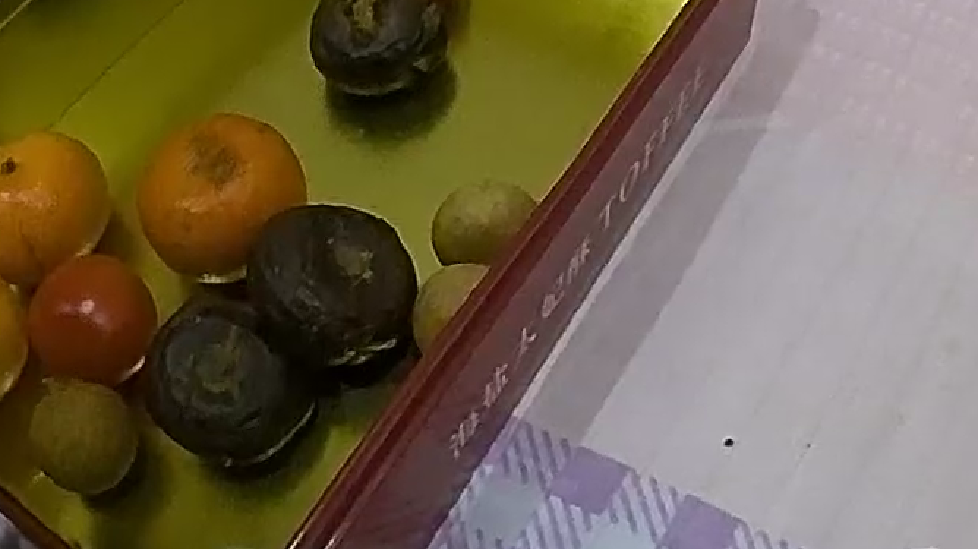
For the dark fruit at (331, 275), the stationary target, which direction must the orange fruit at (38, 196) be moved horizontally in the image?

Right

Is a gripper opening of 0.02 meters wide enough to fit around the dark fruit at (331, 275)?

No

